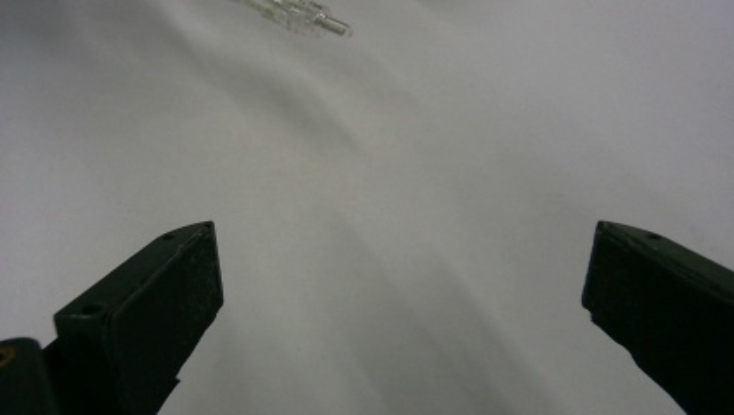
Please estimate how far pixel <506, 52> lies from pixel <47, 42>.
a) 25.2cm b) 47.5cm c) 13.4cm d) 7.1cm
a
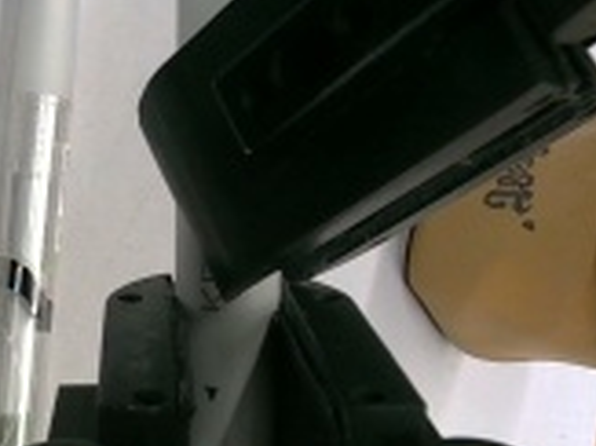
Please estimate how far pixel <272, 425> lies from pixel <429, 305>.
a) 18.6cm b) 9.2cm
a
